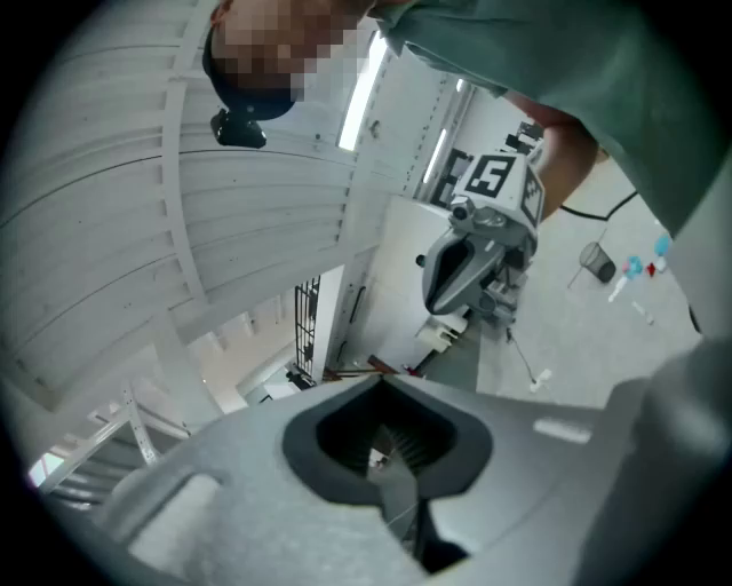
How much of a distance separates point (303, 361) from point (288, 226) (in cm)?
621.0

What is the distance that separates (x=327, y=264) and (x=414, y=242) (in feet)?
7.637

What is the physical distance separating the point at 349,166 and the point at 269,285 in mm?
2225

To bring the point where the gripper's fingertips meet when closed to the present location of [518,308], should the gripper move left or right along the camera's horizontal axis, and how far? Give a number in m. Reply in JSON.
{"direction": "right", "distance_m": 2.688}

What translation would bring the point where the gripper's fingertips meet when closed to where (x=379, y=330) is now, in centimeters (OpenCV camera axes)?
(34.2, 126.1, 560.3)

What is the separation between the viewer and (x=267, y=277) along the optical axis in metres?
2.145

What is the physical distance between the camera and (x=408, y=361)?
18.498 ft

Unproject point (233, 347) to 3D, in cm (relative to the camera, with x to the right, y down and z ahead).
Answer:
(-615.2, 256.3, 648.8)

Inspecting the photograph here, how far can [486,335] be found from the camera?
9.262 feet

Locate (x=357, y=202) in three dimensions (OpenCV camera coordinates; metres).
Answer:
(-0.217, -1.708, 3.070)

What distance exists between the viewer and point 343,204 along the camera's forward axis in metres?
2.884

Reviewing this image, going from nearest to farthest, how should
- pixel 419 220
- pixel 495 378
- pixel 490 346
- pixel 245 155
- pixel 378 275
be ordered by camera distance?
1. pixel 245 155
2. pixel 495 378
3. pixel 490 346
4. pixel 419 220
5. pixel 378 275

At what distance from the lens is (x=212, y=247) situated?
1.437 metres

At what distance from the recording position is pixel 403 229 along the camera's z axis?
13.665 feet

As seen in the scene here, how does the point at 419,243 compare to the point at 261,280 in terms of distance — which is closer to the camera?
the point at 261,280

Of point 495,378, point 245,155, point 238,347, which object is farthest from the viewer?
point 238,347

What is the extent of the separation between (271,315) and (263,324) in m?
0.573

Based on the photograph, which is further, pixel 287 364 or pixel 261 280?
pixel 287 364

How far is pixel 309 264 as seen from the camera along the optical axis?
2651 millimetres

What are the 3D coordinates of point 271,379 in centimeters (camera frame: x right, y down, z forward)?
(-475.1, 431.9, 724.8)

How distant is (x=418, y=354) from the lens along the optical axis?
17.579ft

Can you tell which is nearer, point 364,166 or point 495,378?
point 495,378

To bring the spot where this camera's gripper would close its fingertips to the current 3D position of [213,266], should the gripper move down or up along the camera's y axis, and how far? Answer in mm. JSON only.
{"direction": "up", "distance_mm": 337}

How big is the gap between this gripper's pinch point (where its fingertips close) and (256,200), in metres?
2.242

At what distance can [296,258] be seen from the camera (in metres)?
2.641

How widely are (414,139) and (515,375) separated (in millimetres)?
5174

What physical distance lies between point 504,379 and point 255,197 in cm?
390.5
